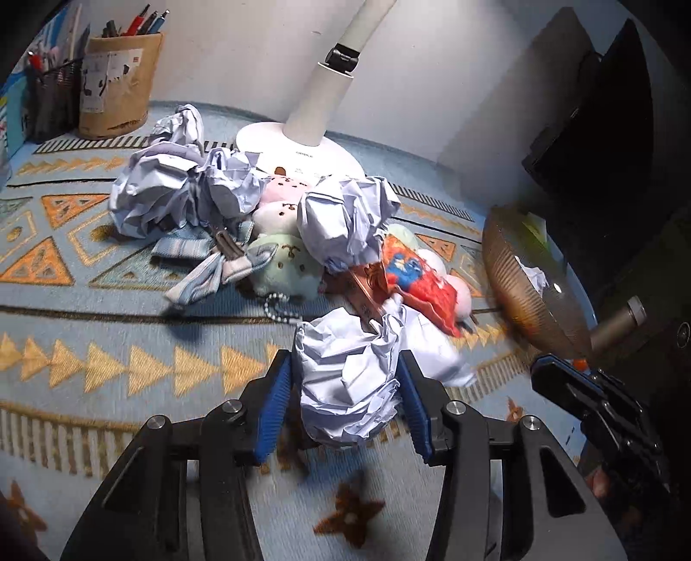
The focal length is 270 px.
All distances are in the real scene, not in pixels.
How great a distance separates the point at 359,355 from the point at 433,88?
1.396 feet

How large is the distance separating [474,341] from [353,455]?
177 millimetres

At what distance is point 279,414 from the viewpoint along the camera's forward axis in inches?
3.56

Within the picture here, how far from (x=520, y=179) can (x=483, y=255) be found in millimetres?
406

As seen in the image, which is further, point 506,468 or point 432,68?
point 432,68

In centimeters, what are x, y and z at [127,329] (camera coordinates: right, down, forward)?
(-11.8, 2.3, 10.9)

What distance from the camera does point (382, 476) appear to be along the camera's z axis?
0.128 meters

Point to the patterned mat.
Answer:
(108, 371)

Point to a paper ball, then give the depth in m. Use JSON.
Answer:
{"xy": [348, 380], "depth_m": 0.092}

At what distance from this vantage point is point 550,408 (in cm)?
25.0

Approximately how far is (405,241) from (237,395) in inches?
7.00

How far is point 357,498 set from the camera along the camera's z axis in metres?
0.114

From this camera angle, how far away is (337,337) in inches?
4.15

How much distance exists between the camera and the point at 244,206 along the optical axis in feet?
0.515

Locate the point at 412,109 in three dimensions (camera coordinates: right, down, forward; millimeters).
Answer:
(112, -286, 344)

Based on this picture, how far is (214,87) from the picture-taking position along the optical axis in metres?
0.242

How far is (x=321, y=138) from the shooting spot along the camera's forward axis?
0.290m

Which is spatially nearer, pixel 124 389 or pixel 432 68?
pixel 124 389
